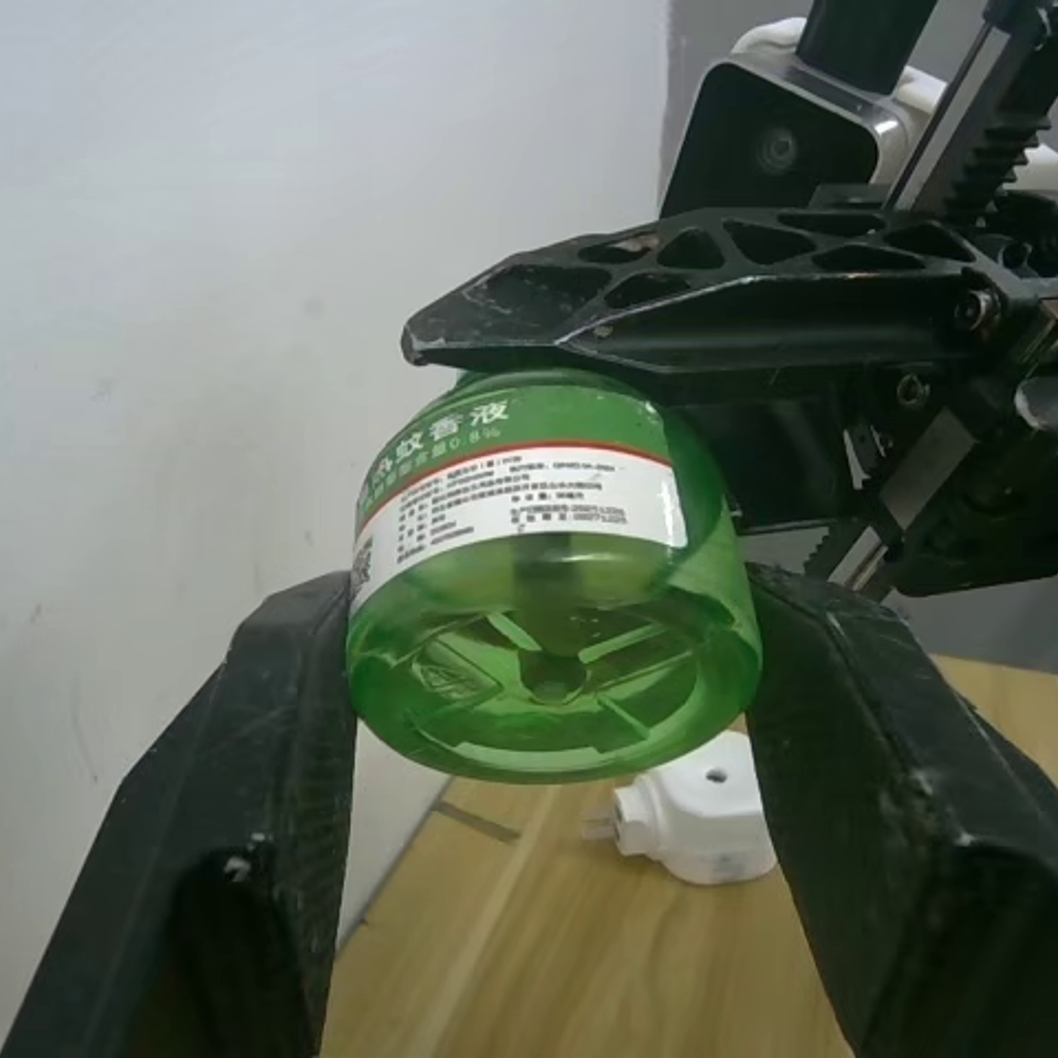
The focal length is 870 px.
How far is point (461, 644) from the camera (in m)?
0.087
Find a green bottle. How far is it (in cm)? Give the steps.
Pixel: (554, 629)
Edge pixels: (353, 576), (743, 576)
Size in pixels = 743 − 353 = 390 px
True size ≈ 3.6 cm
Distance from the camera = focal length × true size ÷ size in pixels = 870 × 3.6 ÷ 390 = 8.0 cm
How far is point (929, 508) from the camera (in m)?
0.108
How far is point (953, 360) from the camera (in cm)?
9.8
